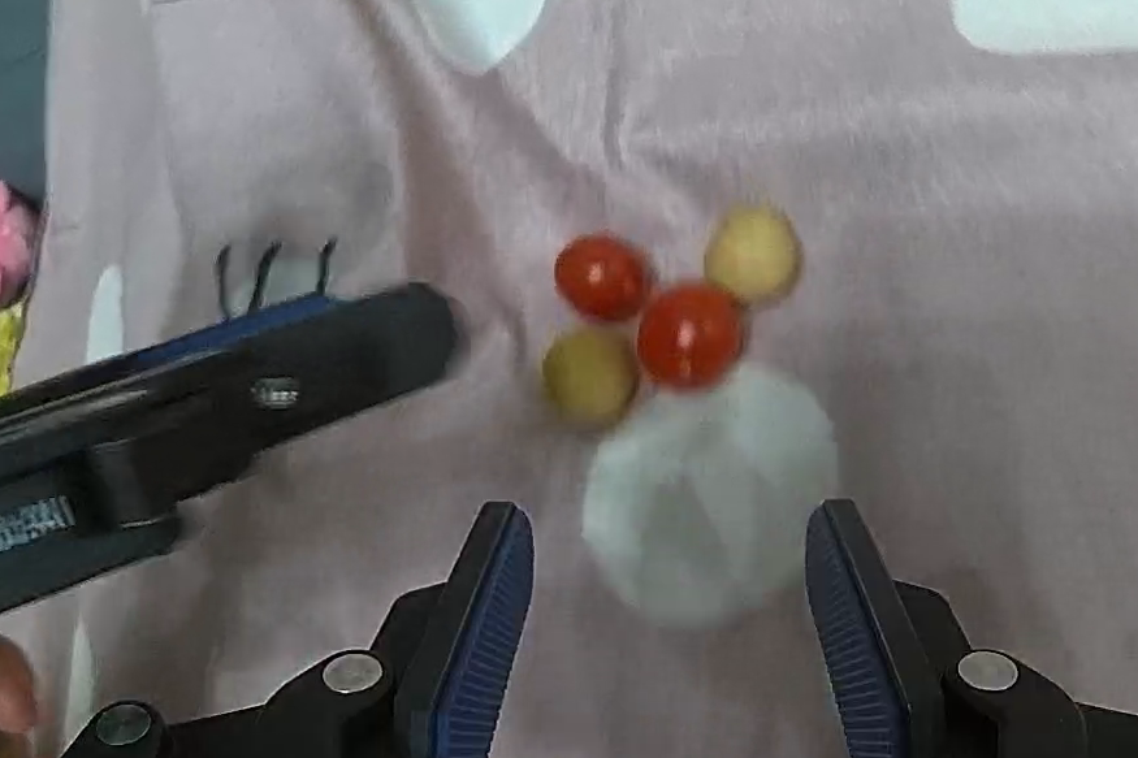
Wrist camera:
Q1. How wide is the yellow-green fruit at x=588, y=369, so I know how far to open the claw (metres)? No need to be exact. Format: JSON
A1. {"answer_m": 0.03}

Q2. What is the distance between the camera and the yellow-green fruit at x=588, y=369 (metres)? No need to be exact. Format: JSON
A2. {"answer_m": 0.22}

Q3. So how far away from us is the darker red tomato at x=602, y=276 in this picture (metres)? No need to be exact. Format: JSON
A3. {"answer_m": 0.23}

Q4. How far is the yellow-green fruit at x=588, y=369 away from the darker red tomato at x=602, y=276 (metres)? No need to be exact. Format: JSON
A4. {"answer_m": 0.03}

